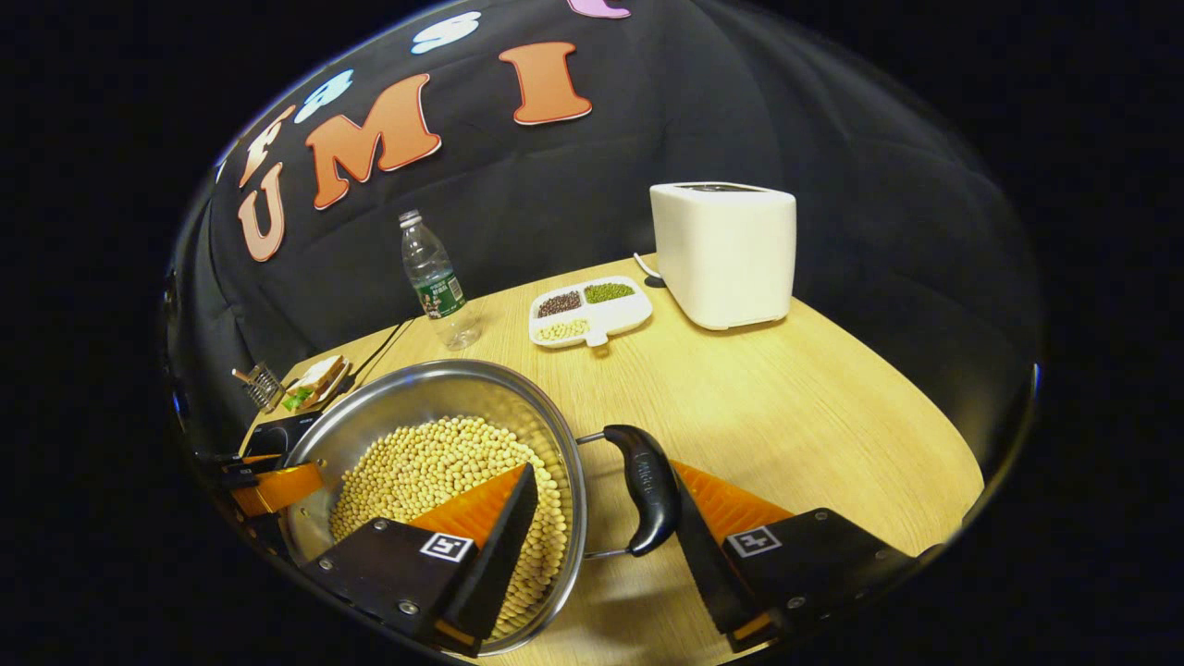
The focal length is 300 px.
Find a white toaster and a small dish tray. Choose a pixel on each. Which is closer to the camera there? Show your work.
White toaster: pixel (725, 223), depth ≈ 23.1 cm
Small dish tray: pixel (614, 315), depth ≈ 37.0 cm
Depths: 23.1 < 37.0
Closer: white toaster
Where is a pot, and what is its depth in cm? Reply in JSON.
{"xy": [450, 387], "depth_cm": 23.1}
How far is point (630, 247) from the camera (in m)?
0.677
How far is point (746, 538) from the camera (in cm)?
6.1
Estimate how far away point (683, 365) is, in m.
0.281
